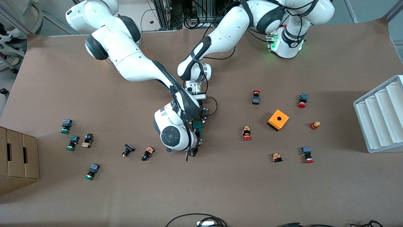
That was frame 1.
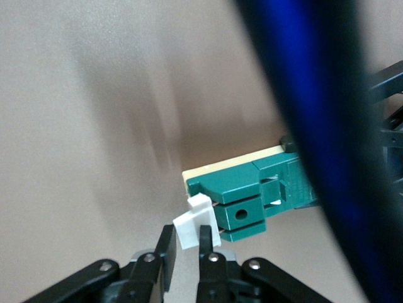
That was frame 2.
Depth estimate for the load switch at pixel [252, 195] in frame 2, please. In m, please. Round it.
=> 0.16
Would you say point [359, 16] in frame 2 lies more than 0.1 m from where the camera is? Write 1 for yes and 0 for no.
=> 1
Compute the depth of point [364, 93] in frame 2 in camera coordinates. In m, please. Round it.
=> 0.19
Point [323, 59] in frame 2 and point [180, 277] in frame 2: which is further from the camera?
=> point [180, 277] in frame 2
